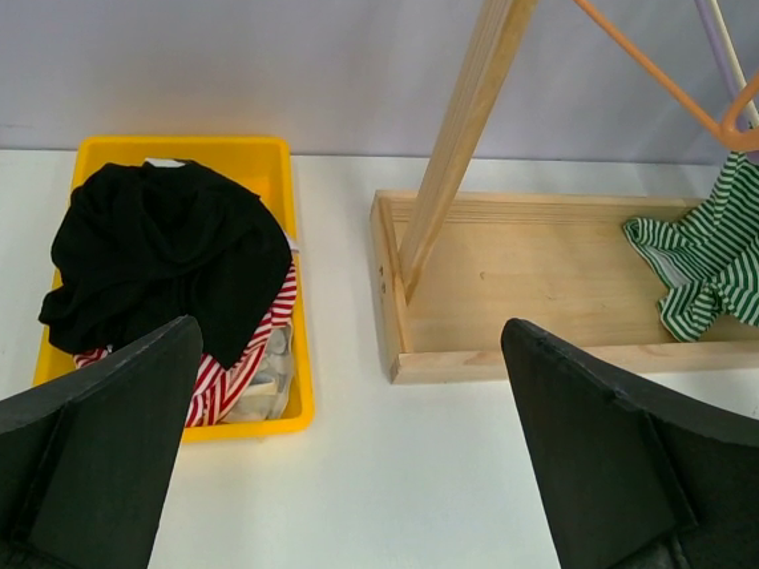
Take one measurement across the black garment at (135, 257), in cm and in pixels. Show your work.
Actual span: about 20.1 cm
Edges: (51, 250), (286, 272)
Span in pixels = sqrt((286 - 51)^2 + (272 - 250)^2) = 236 px
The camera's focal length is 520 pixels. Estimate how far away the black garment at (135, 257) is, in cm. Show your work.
Depth = focal length * actual span / span in pixels = 520 * 20.1 / 236 = 44.3 cm
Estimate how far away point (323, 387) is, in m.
0.56
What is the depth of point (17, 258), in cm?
58.3
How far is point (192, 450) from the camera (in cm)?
50.0
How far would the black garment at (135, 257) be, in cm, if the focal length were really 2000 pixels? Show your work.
Depth = focal length * actual span / span in pixels = 2000 * 20.1 / 236 = 170.3 cm
